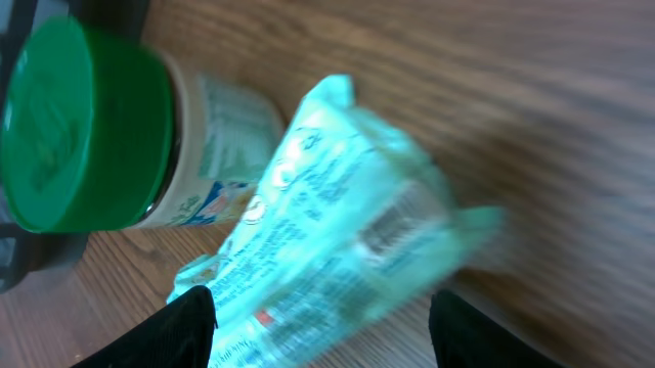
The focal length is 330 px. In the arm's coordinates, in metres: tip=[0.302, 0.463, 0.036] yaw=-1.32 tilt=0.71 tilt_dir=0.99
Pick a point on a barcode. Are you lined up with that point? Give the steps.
Barcode: at (415, 210)
Spot straight below the gripper: (349, 291)
Gap right in the image ≈ 0.022 m
Gap up in the image ≈ 0.028 m
Image right, in the arm's axes = (cos(yaw), sin(yaw)) = (cos(-1.32), sin(-1.32)) = (0.248, -0.969)
Image up, in the arm's axes = (-sin(yaw), cos(yaw)) = (0.969, 0.248)
Move = gap right × image right + gap up × image up = 0.022 × (0.248, -0.969) + 0.028 × (0.969, 0.248) = (0.033, -0.014) m
New position = tip + move = (0.302, 0.463) + (0.033, -0.014) = (0.335, 0.449) m
Distance to move = √(0.033² + (-0.014)²) = 0.036 m
Lined up (within 0.02 m)? 0.036 ≥ 0.02, so no
